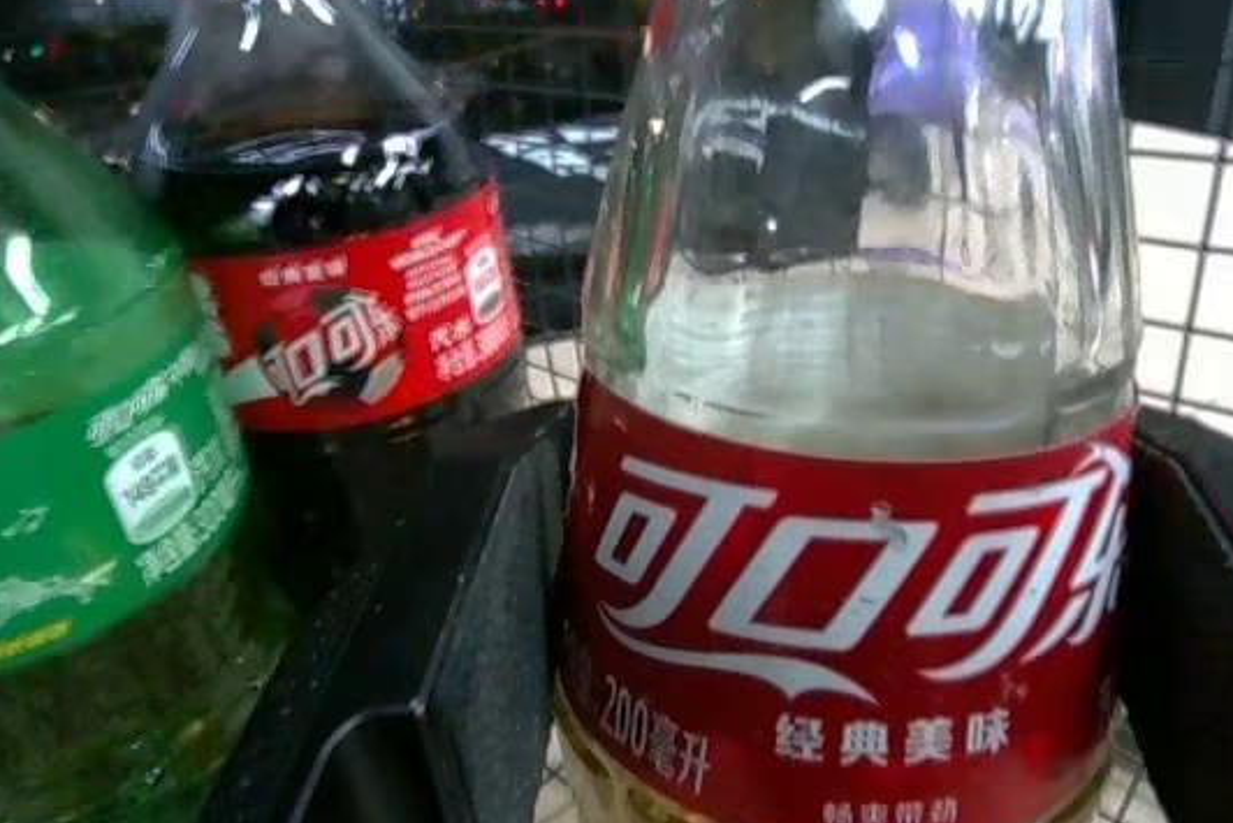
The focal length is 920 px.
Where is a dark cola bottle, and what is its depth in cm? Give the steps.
Position in the image: (330, 202)
Edge pixels: (177, 231), (455, 128)
Apparent size = √((455 − 177)² + (231 − 128)²) = 296 px
Actual size ≈ 4.7 cm
Depth = focal length × actual size ÷ apparent size = 920 × 4.7 ÷ 296 = 14.6 cm
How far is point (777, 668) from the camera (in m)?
0.067
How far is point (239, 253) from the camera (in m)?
0.138
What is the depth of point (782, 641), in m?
0.067
